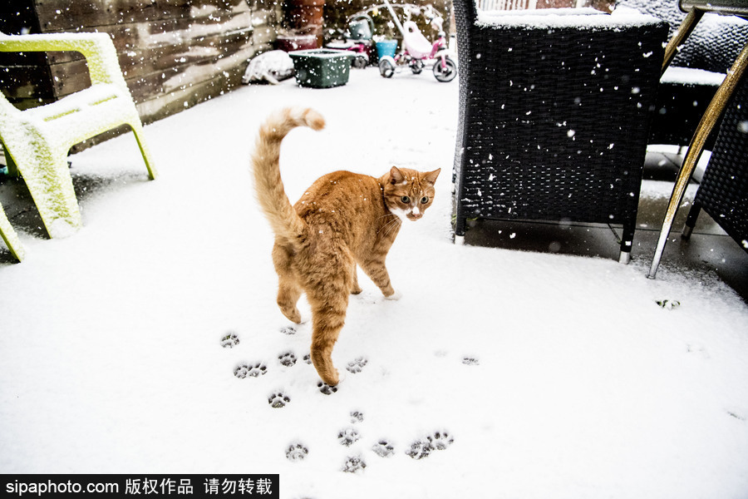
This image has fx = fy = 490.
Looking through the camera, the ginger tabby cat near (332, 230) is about 100 cm away.
